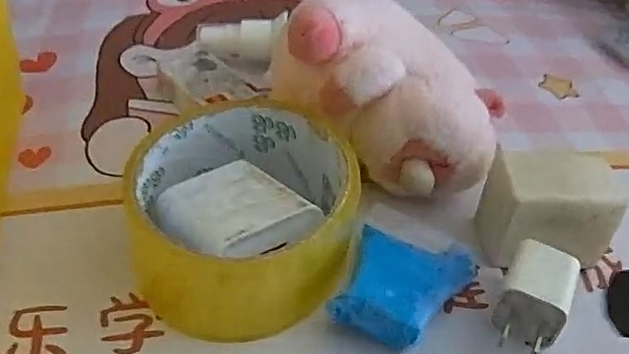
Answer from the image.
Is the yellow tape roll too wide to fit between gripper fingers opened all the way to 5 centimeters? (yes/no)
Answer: Yes.
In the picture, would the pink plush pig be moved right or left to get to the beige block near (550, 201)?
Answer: Right.
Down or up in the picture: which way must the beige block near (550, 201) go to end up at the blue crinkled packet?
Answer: Down.
